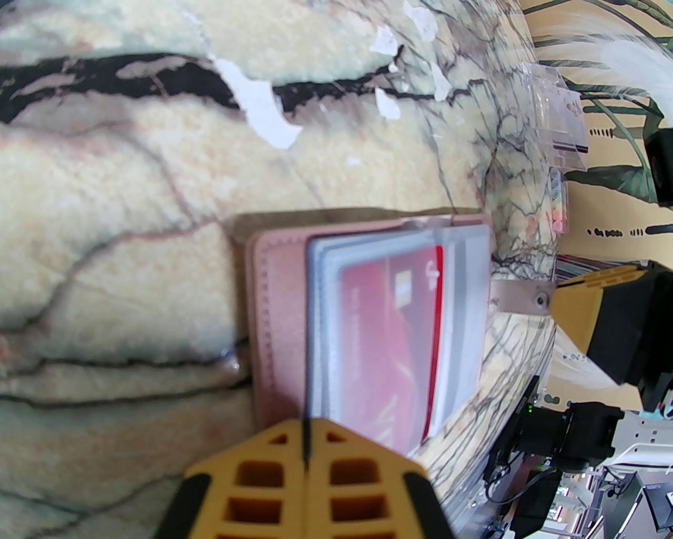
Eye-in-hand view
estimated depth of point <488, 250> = 16.4 cm
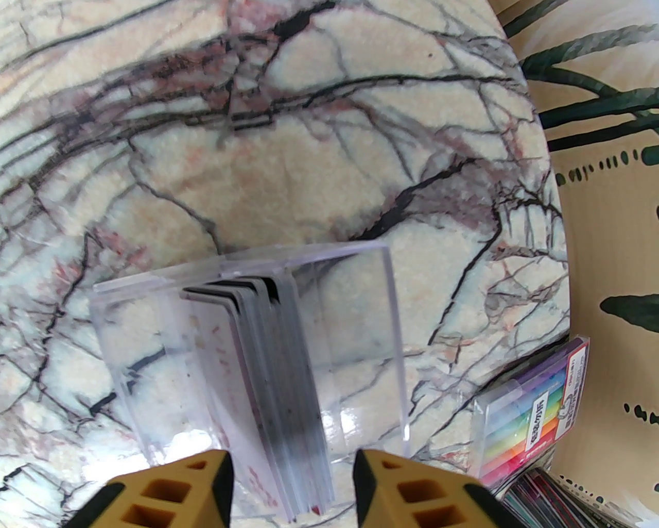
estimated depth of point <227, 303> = 9.7 cm
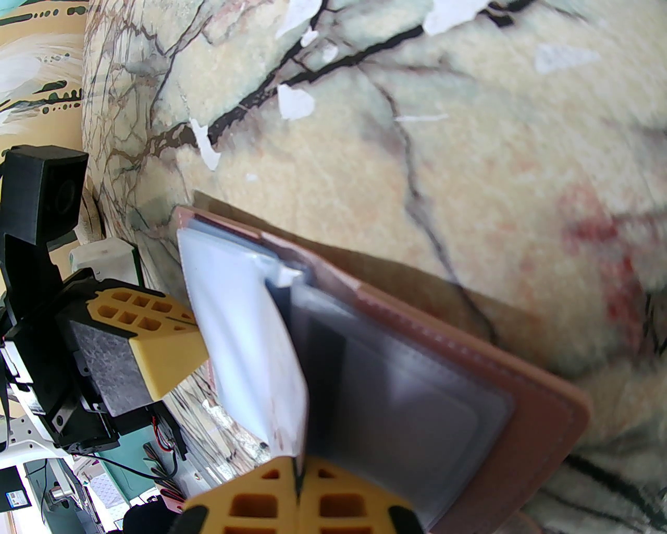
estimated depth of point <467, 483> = 6.8 cm
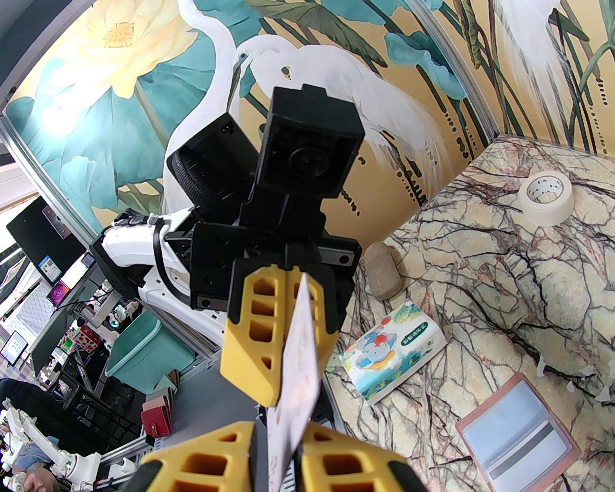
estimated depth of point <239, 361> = 13.4 cm
